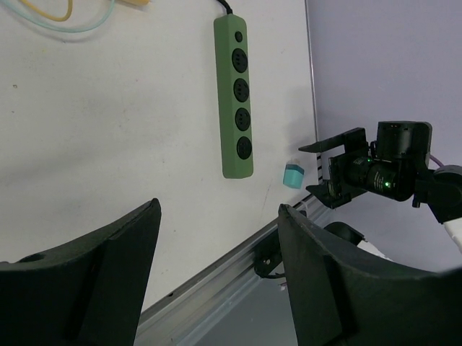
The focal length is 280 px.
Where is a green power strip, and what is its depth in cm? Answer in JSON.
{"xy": [229, 27], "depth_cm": 41.6}
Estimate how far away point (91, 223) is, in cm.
30.5
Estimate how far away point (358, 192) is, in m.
0.557
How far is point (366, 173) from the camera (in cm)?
46.2
